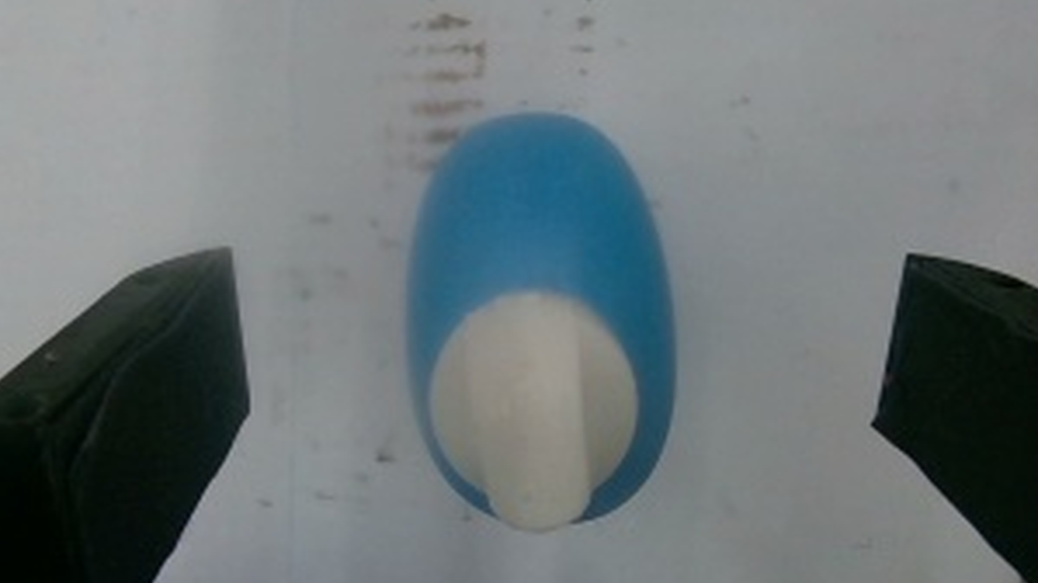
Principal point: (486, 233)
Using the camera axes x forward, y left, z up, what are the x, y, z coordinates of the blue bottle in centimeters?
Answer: [12.5, -0.9, -0.9]
